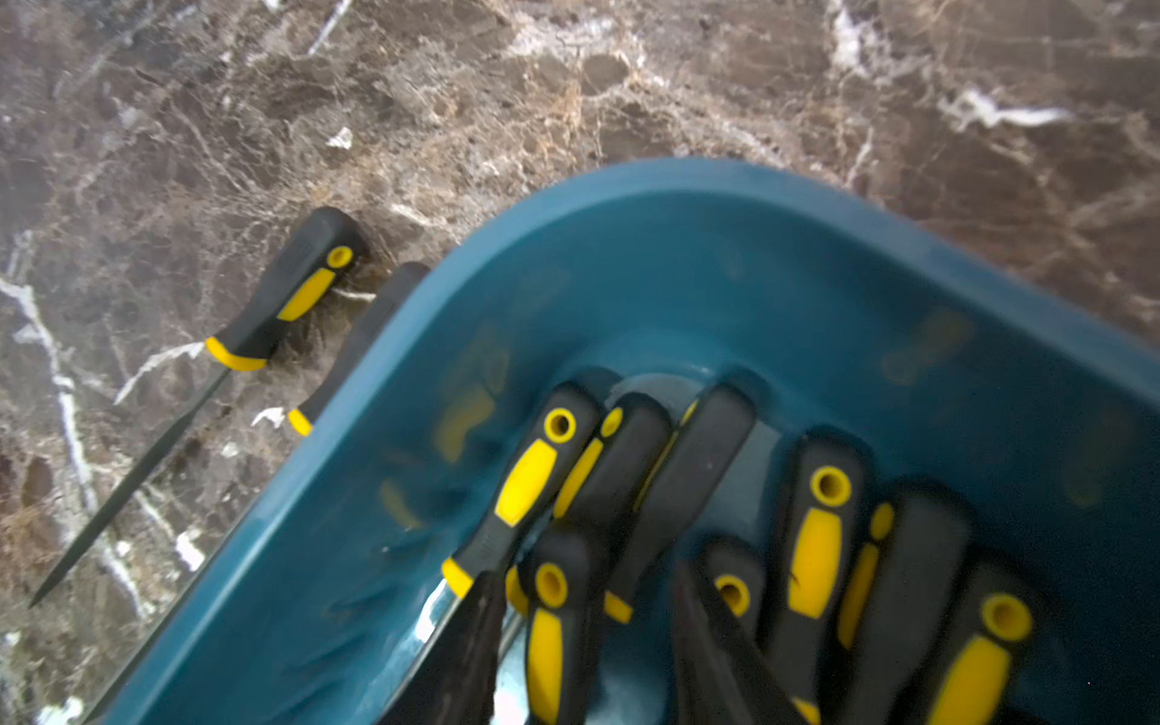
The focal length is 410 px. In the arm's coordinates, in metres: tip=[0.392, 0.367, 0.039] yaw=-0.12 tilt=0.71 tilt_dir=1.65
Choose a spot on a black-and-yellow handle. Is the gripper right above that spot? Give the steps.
Black-and-yellow handle: at (328, 243)
Spot straight below the gripper: (597, 598)
Offset right in the image ~ -0.088 m
Offset up in the image ~ 0.093 m
Image right, in the arm's axes = (cos(yaw), sin(yaw)) = (cos(-0.12), sin(-0.12)) = (0.993, -0.120)
Image up, in the arm's axes = (-sin(yaw), cos(yaw)) = (0.120, 0.993)
Move = offset right * image right + offset up * image up = -0.088 * (0.993, -0.120) + 0.093 * (0.120, 0.993) = (-0.076, 0.103) m
Goal = tip + move = (0.392, 0.367) + (-0.076, 0.103) = (0.316, 0.470) m
Length of the move = sqrt((-0.076)**2 + 0.103**2) = 0.128 m
Lined up (within 0.02 m)? 0.128 >= 0.02, so no
